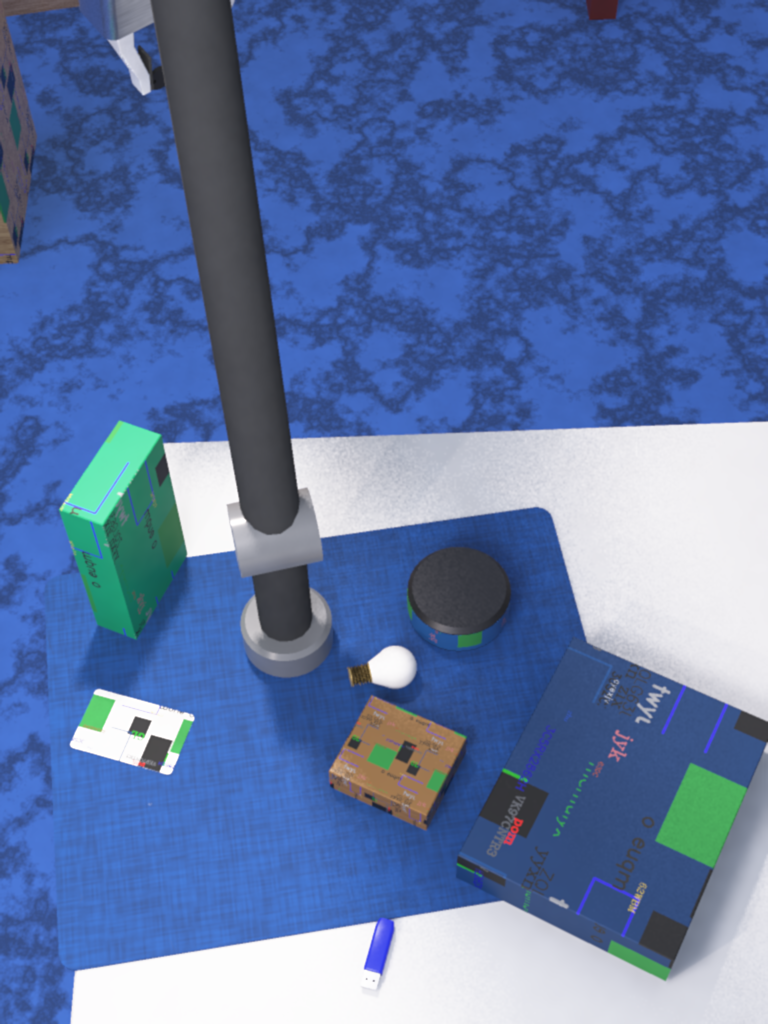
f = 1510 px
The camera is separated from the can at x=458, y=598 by 123 cm.
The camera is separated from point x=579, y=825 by 110 cm.
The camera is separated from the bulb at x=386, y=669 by 120 cm.
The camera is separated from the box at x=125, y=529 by 115 cm.
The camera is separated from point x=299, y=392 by 263 cm.
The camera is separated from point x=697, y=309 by 272 cm.
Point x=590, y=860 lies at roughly 109 cm from the camera.
